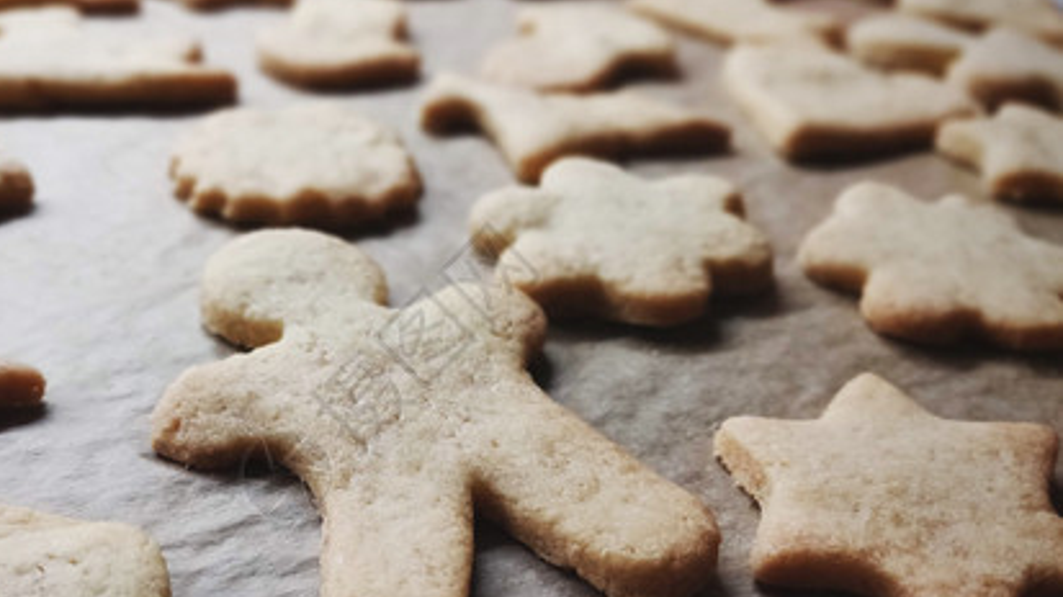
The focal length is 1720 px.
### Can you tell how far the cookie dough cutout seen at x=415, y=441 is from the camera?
~9.3 inches

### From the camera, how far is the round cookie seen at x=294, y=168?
~11.8 inches

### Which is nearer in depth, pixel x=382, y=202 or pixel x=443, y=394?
pixel x=443, y=394

